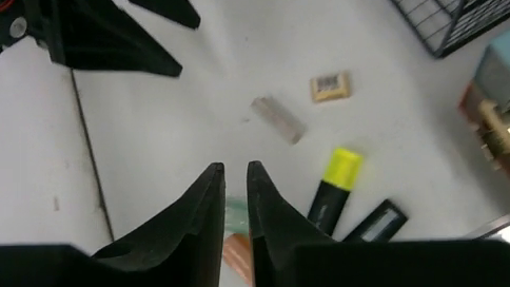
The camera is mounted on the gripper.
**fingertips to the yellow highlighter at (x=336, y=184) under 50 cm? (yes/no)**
Yes

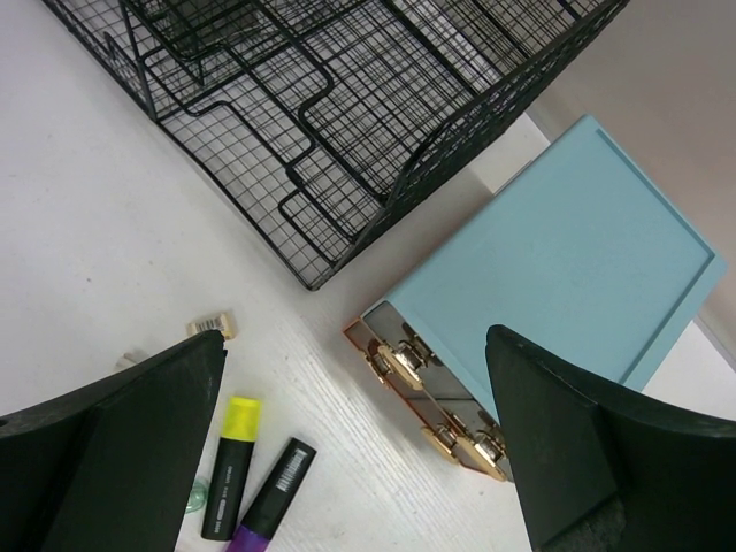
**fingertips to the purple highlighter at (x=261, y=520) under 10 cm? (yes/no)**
No

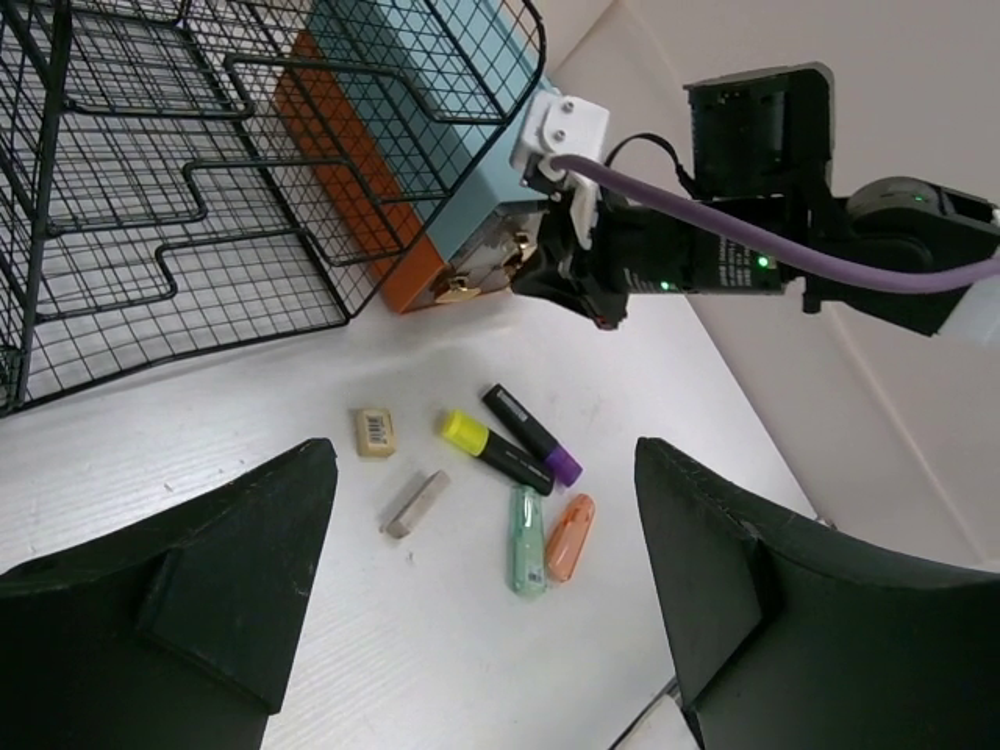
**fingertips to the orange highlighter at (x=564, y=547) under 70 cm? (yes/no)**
Yes

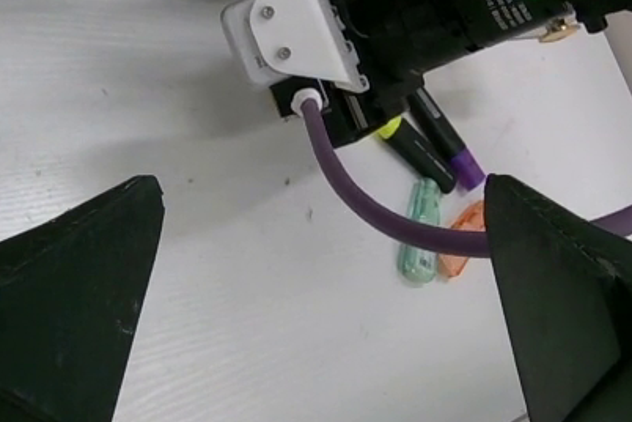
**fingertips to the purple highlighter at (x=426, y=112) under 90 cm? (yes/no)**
Yes

